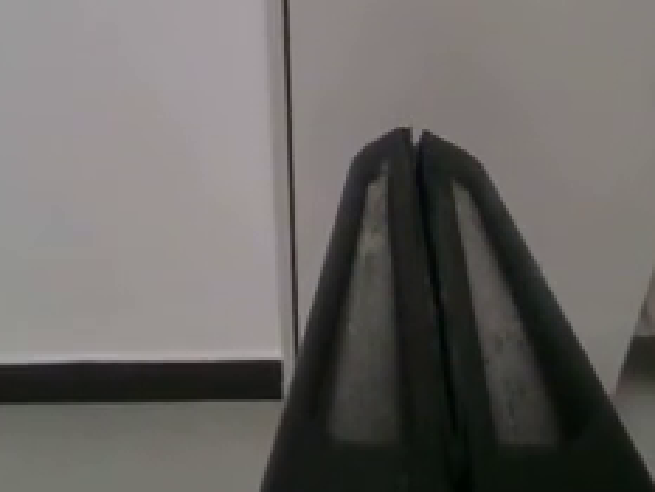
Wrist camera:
Which is nearer in depth, pixel (245, 40) or pixel (524, 21)?
In the comparison between pixel (245, 40) and pixel (524, 21), the closer to the camera is pixel (524, 21).

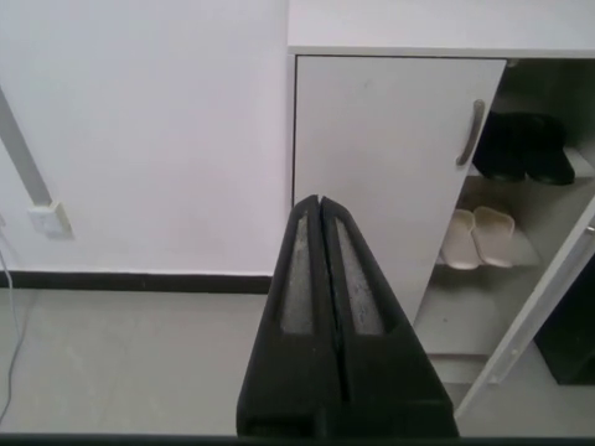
Which is nearer in depth, pixel (317, 94) or pixel (358, 183)?
In the comparison between pixel (317, 94) and pixel (358, 183), the closer to the camera is pixel (317, 94).

